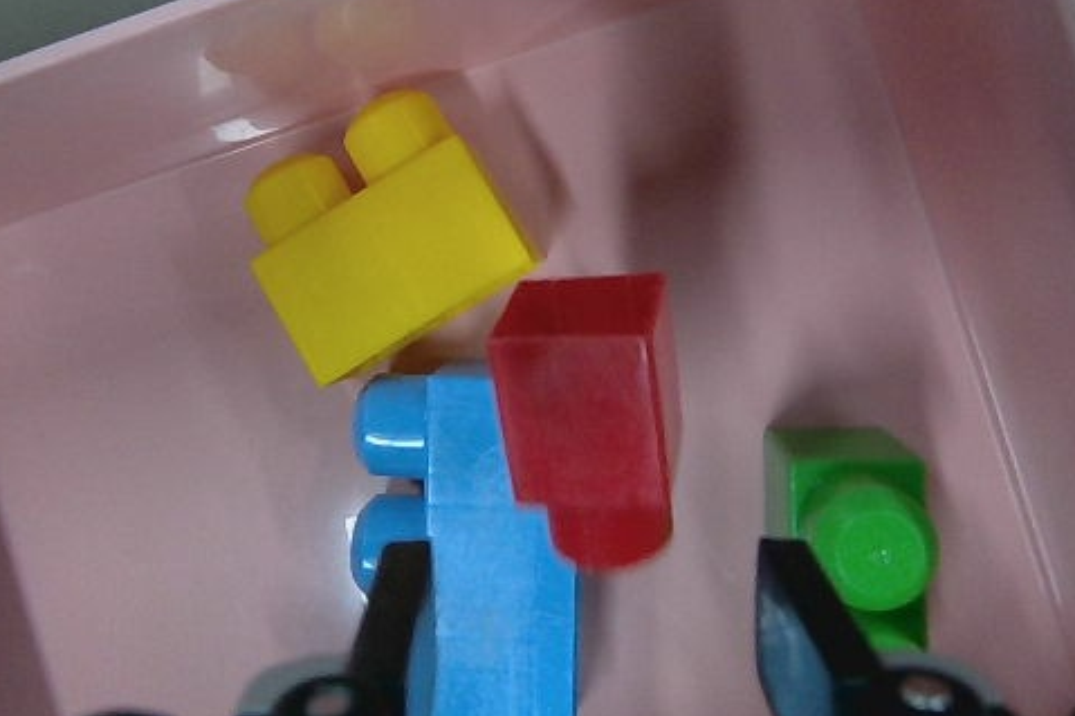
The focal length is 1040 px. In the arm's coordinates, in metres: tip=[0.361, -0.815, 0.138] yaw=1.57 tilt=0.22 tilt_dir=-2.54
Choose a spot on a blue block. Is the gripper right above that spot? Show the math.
Blue block: at (501, 584)
Spot straight below the gripper: (603, 549)
Error right in the picture ≈ -0.029 m
Error up in the picture ≈ -0.024 m
Picture right, in the arm's axes = (cos(yaw), sin(yaw)) = (cos(1.57), sin(1.57)) = (0.001, 1.000)
Picture up, in the arm's axes = (-sin(yaw), cos(yaw)) = (-1.000, 0.001)
Move = error right · picture right + error up · picture up = -0.029 · (0.001, 1.000) + (-0.024) · (-1.000, 0.001) = (0.024, -0.029) m
Target = tip + move = (0.361, -0.815) + (0.024, -0.029) = (0.385, -0.844) m
Length of the move = √(0.024² + (-0.029)²) = 0.038 m
Lined up (within 0.02 m)? 0.038 ≥ 0.02, so no
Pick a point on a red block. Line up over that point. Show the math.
Red block: at (580, 411)
Spot straight below the gripper: (603, 549)
Error right in the picture ≈ -0.003 m
Error up in the picture ≈ 0.026 m
Picture right, in the arm's axes = (cos(yaw), sin(yaw)) = (cos(1.57), sin(1.57)) = (0.001, 1.000)
Picture up, in the arm's axes = (-sin(yaw), cos(yaw)) = (-1.000, 0.001)
Move = error right · picture right + error up · picture up = -0.003 · (0.001, 1.000) + 0.026 · (-1.000, 0.001) = (-0.026, -0.003) m
Target = tip + move = (0.361, -0.815) + (-0.026, -0.003) = (0.335, -0.818) m
Length of the move = √((-0.026)² + (-0.003)²) = 0.026 m
Lined up before the move (within 0.02 m)? 0.026 ≥ 0.02, so no
